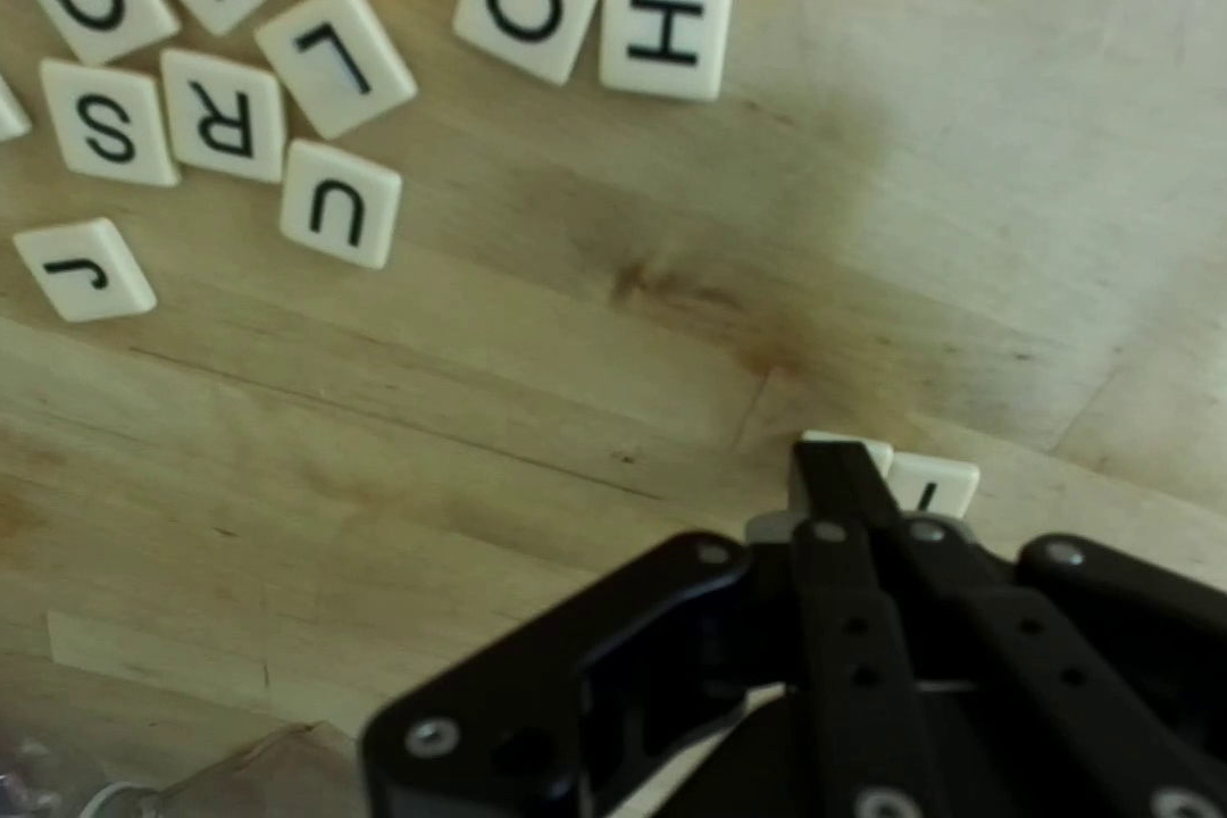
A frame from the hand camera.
Question: Can I get the width of the separate tile located at <342, 191> (mm)? Tell me briefly.
Answer: Around 19 mm across.

Question: Give me the depth of the separate tile located at <342, 191>. (Unit: mm) Tell me briefly.
Answer: 144 mm.

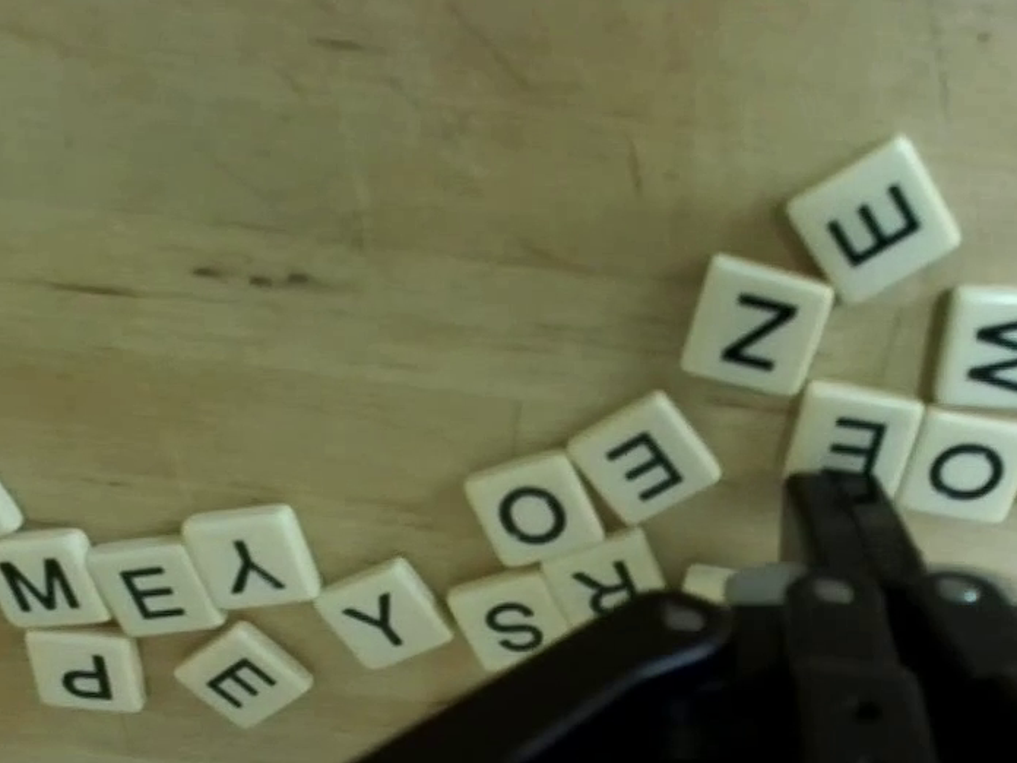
Question: Give me the depth of the separate tile located at <531, 503>. (Unit: mm) Tell me briefly.
Answer: 177 mm.

